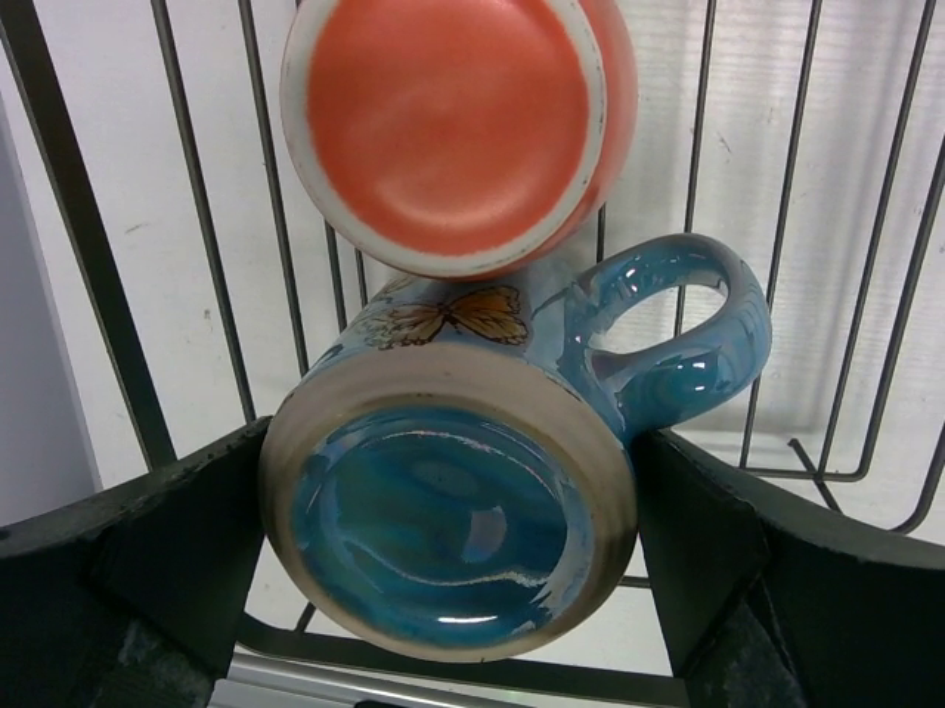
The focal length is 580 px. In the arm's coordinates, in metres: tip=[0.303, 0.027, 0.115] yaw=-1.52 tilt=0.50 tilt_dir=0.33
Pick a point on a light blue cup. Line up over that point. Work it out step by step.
Light blue cup: at (448, 475)
Spot straight below the gripper: (450, 453)
Error right in the picture ≈ 0.007 m
Error up in the picture ≈ 0.017 m, ignoring height (the point only appears below the landing spot because of the viewpoint)
Picture right, in the arm's axes = (cos(yaw), sin(yaw)) = (cos(-1.52), sin(-1.52)) = (0.051, -0.999)
Picture up, in the arm's axes = (-sin(yaw), cos(yaw)) = (0.999, 0.051)
Move = error right · picture right + error up · picture up = 0.007 · (0.051, -0.999) + 0.017 · (0.999, 0.051) = (0.017, -0.006) m
Target = tip + move = (0.303, 0.027) + (0.017, -0.006) = (0.320, 0.021) m
Distance to move = √(0.017² + (-0.006)²) = 0.018 m
Lined up to begin with (within 0.02 m)? 0.018 < 0.02, so yes
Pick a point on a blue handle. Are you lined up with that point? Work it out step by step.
Blue handle: at (671, 382)
Spot straight below the gripper: (450, 453)
Error right in the picture ≈ 0.050 m
Error up in the picture ≈ 0.029 m
Picture right, in the arm's axes = (cos(yaw), sin(yaw)) = (cos(-1.52), sin(-1.52)) = (0.051, -0.999)
Picture up, in the arm's axes = (-sin(yaw), cos(yaw)) = (0.999, 0.051)
Move = error right · picture right + error up · picture up = 0.050 · (0.051, -0.999) + 0.029 · (0.999, 0.051) = (0.032, -0.048) m
Target = tip + move = (0.303, 0.027) + (0.032, -0.048) = (0.335, -0.021) m
Distance to move = √(0.032² + (-0.048)²) = 0.058 m
Lined up (within 0.02 m)? 0.058 ≥ 0.02, so no
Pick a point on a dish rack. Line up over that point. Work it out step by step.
Dish rack: at (24, 43)
Spot straight below the gripper: (450, 453)
Error right in the picture ≈ -0.087 m
Error up in the picture ≈ 0.094 m
Picture right, in the arm's axes = (cos(yaw), sin(yaw)) = (cos(-1.52), sin(-1.52)) = (0.051, -0.999)
Picture up, in the arm's axes = (-sin(yaw), cos(yaw)) = (0.999, 0.051)
Move = error right · picture right + error up · picture up = -0.087 · (0.051, -0.999) + 0.094 · (0.999, 0.051) = (0.089, 0.092) m
Target = tip + move = (0.303, 0.027) + (0.089, 0.092) = (0.392, 0.119) m
Distance to move = √(0.089² + 0.092²) = 0.128 m
Lined up to begin with (within 0.02 m)? 0.128 ≥ 0.02, so no
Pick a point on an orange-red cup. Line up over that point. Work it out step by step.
Orange-red cup: at (461, 129)
Spot straight below the gripper: (450, 453)
Error right in the picture ≈ 0.007 m
Error up in the picture ≈ 0.077 m
Picture right, in the arm's axes = (cos(yaw), sin(yaw)) = (cos(-1.52), sin(-1.52)) = (0.051, -0.999)
Picture up, in the arm's axes = (-sin(yaw), cos(yaw)) = (0.999, 0.051)
Move = error right · picture right + error up · picture up = 0.007 · (0.051, -0.999) + 0.077 · (0.999, 0.051) = (0.077, -0.003) m
Target = tip + move = (0.303, 0.027) + (0.077, -0.003) = (0.380, 0.024) m
Distance to move = √(0.077² + (-0.003)²) = 0.077 m
Lined up to begin with (within 0.02 m)? 0.077 ≥ 0.02, so no
